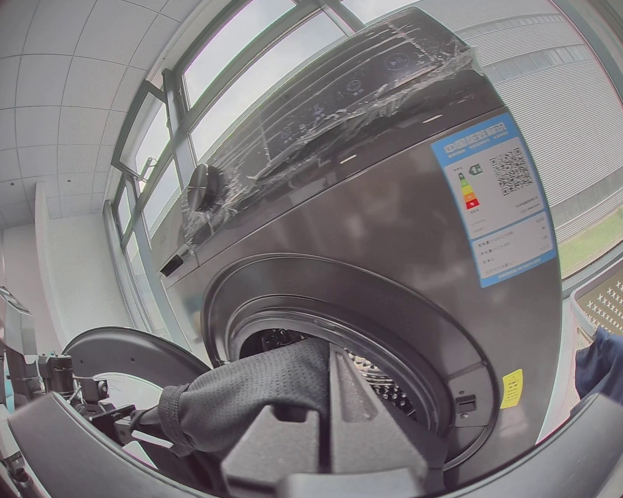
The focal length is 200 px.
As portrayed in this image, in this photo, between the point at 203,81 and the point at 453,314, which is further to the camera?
the point at 203,81

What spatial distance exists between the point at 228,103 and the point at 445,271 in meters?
1.670

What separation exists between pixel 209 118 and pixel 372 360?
182.9 centimetres

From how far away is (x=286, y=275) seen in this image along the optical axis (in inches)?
8.01

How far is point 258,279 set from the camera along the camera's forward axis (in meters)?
0.226

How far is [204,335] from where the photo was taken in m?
0.330

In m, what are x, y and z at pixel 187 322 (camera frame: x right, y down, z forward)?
(-0.256, 0.154, 0.357)

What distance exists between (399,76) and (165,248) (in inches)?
16.10

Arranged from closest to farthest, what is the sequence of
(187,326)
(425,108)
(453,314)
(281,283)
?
(425,108) → (453,314) → (281,283) → (187,326)

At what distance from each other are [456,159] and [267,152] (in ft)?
0.508

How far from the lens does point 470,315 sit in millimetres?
122

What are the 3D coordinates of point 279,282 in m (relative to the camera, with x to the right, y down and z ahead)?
(-0.034, 0.037, 0.212)

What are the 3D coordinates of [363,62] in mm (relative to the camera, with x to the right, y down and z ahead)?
(39, -147, 114)

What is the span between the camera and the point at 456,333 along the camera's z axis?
13.2 cm

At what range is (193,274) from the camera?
0.944 feet

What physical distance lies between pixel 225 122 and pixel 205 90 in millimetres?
438

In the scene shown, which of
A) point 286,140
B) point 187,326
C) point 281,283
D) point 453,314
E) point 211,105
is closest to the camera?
point 453,314

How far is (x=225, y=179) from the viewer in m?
0.203

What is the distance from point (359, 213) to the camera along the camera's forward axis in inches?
5.82

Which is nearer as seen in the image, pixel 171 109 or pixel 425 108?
pixel 425 108

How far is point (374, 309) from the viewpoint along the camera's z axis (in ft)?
0.547

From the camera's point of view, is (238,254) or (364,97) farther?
(238,254)

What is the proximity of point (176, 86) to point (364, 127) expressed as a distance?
7.988ft
